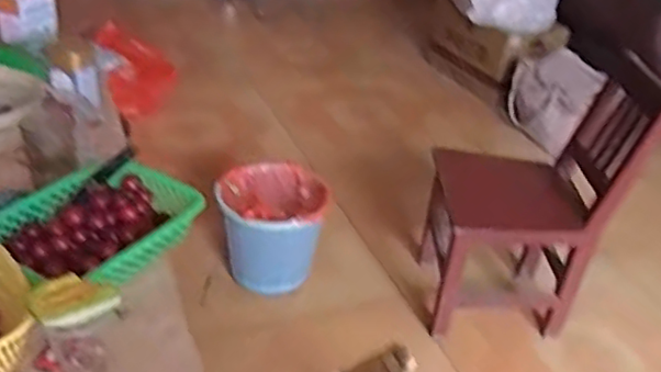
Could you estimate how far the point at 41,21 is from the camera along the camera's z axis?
51.44 inches

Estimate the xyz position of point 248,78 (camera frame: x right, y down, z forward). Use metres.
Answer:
(-0.296, -0.390, 2.414)

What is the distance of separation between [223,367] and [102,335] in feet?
1.71

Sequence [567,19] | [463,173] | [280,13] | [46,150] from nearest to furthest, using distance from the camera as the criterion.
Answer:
[46,150] < [463,173] < [567,19] < [280,13]

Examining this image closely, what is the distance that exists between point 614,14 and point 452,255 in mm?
1384

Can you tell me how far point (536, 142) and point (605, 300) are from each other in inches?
28.26

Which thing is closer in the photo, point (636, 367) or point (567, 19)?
point (636, 367)

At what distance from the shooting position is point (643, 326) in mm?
1493

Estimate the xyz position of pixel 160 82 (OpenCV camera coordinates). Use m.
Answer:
(-0.474, -0.288, 1.864)

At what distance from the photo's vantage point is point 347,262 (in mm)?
1559

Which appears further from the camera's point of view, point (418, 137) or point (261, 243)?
point (418, 137)

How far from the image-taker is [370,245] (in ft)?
5.38

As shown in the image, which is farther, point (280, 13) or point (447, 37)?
point (280, 13)

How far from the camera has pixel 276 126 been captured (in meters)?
2.06

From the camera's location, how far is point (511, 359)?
1.28 metres

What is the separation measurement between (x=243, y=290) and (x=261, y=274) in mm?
71

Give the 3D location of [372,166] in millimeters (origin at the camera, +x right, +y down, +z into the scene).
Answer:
(120, -56, 1878)

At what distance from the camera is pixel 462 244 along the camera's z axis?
124.1 centimetres

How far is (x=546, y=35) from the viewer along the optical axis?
94.22 inches

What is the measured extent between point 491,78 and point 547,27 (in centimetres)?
25.3

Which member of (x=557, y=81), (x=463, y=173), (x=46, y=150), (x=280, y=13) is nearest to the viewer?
(x=46, y=150)

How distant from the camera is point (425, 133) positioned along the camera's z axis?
2238 millimetres

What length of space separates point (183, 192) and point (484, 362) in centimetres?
71.0
